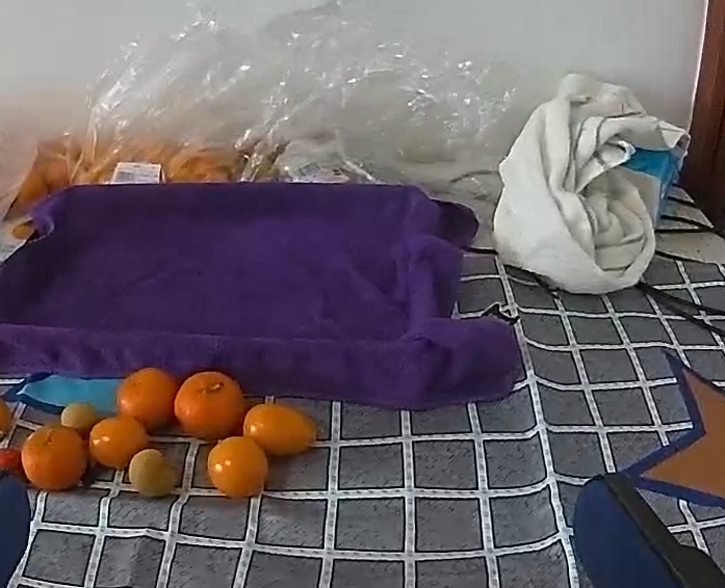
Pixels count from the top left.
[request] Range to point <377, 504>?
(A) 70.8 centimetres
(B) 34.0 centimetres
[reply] (B) 34.0 centimetres
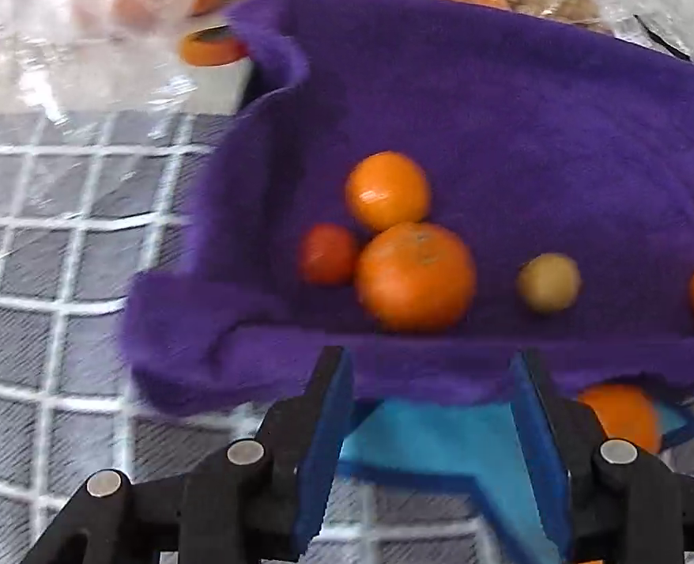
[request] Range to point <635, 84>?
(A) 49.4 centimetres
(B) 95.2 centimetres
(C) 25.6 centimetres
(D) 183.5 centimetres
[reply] (C) 25.6 centimetres
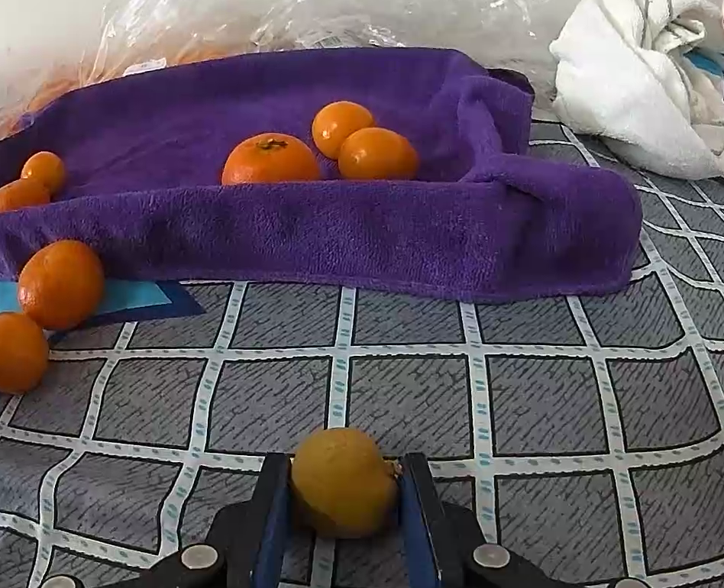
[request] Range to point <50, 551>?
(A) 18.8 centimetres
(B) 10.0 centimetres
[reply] (B) 10.0 centimetres
